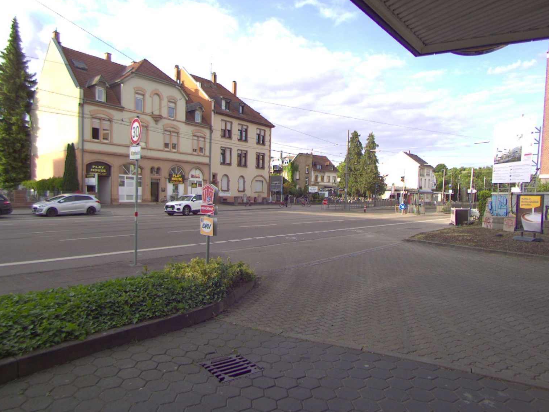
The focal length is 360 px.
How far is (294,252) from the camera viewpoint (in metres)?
10.8

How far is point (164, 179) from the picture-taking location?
39.2 m

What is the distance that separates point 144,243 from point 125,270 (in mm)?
4270

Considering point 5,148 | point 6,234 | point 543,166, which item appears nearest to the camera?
point 6,234

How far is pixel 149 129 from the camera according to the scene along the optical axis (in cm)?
3747

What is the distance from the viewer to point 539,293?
240 inches

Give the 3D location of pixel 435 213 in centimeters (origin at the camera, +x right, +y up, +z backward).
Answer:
(1537, -73, -3512)

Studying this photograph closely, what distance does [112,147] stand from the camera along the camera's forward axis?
34.2 metres

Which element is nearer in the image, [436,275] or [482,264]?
[436,275]

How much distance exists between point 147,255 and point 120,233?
4.94 m

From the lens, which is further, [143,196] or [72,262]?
[143,196]

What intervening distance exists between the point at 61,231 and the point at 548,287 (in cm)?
1468

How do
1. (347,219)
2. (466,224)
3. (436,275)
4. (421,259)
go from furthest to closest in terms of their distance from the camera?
(347,219), (466,224), (421,259), (436,275)

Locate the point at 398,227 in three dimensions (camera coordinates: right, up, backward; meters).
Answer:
(6.66, -1.10, -19.65)

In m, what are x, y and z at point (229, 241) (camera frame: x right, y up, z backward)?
(-1.67, -1.25, -12.92)

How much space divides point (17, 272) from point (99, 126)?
2998cm

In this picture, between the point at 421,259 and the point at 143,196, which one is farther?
the point at 143,196

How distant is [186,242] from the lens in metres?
12.1

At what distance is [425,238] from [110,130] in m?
30.9

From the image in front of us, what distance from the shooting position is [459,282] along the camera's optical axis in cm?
695

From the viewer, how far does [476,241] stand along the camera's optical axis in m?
11.8

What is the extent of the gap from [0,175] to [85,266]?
129 feet

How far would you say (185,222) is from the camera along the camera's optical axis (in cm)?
1859
